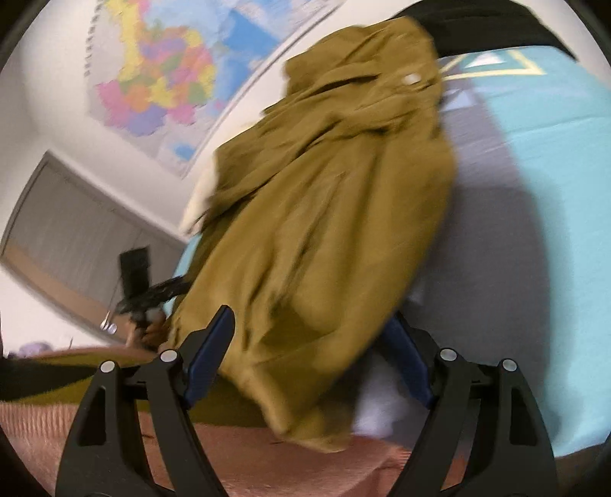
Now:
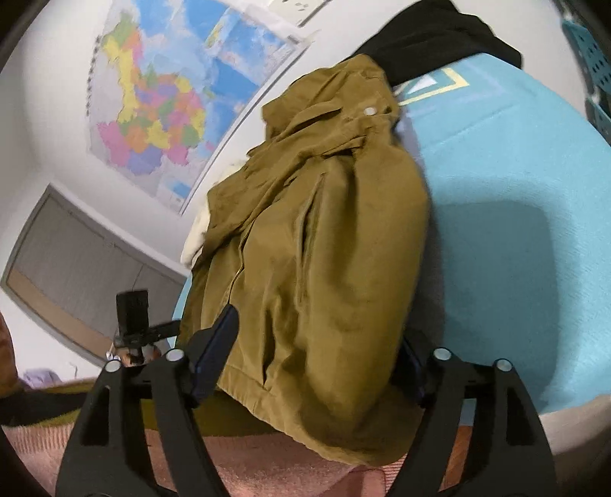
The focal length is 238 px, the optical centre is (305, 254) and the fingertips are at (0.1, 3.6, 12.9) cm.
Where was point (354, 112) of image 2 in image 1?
[392, 78]
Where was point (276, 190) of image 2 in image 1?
[298, 155]
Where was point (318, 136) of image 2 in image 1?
[348, 99]
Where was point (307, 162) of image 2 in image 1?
[335, 127]
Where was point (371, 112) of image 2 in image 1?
[411, 81]
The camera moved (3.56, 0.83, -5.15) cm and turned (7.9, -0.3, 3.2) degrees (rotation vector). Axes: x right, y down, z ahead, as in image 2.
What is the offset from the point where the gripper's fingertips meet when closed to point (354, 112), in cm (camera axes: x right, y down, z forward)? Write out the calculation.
Match in image 1: (392, 78)
Lens distortion: too large to triangulate
Estimated depth ≈ 25.4 cm
Right of the camera ≈ 6.2 cm
Down from the camera ≈ -17.7 cm
Offset = (right, down, depth) − fingertips = (6.2, -17.7, 25.4) − (0.1, 3.6, 12.9) = (6.1, -21.3, 12.5) cm
Between the fingers? no
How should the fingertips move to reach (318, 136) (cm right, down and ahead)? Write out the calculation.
Match in image 1: (348, 99)
Lens distortion: too large to triangulate
Estimated depth ≈ 30.4 cm
Right of the camera ≈ 1.9 cm
Down from the camera ≈ -16.5 cm
Offset = (right, down, depth) − fingertips = (1.9, -16.5, 30.4) − (0.1, 3.6, 12.9) = (1.8, -20.1, 17.5) cm
Between the fingers? no
